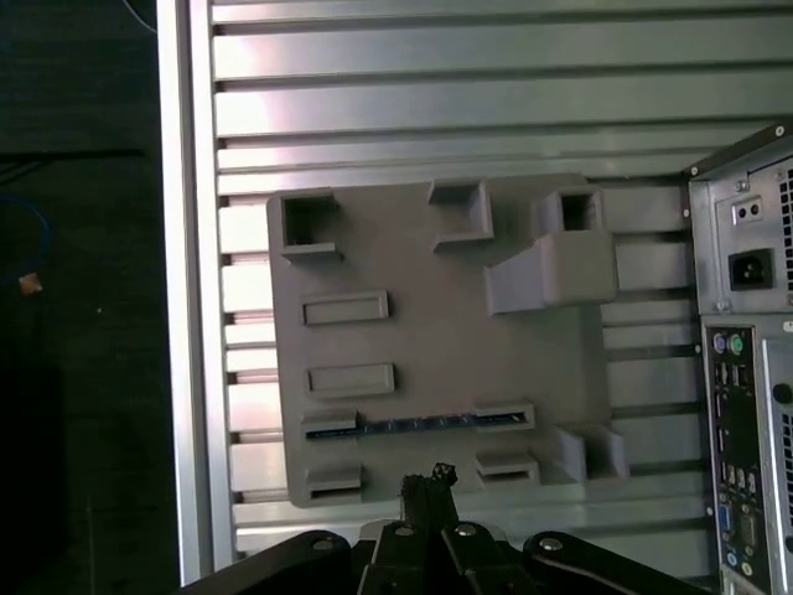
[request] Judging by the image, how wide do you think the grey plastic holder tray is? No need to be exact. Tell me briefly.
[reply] Around 0.21 m, I'd say.
